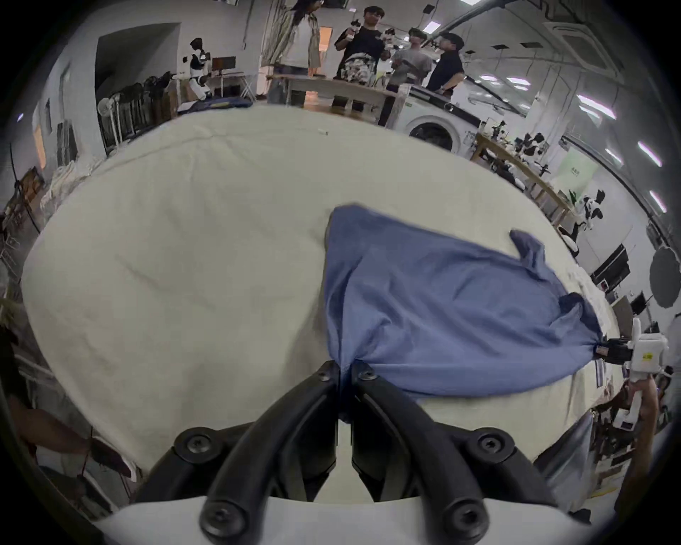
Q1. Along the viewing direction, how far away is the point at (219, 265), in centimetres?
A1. Depth: 19 cm.

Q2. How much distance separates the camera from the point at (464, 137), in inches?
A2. It's 43 in away.

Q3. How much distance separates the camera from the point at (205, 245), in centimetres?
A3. 20 cm or so.

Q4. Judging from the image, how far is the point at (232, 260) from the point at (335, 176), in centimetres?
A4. Just about 23 cm.

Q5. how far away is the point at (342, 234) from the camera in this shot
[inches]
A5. 10 in from the camera.

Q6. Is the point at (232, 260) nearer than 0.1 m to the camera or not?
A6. no

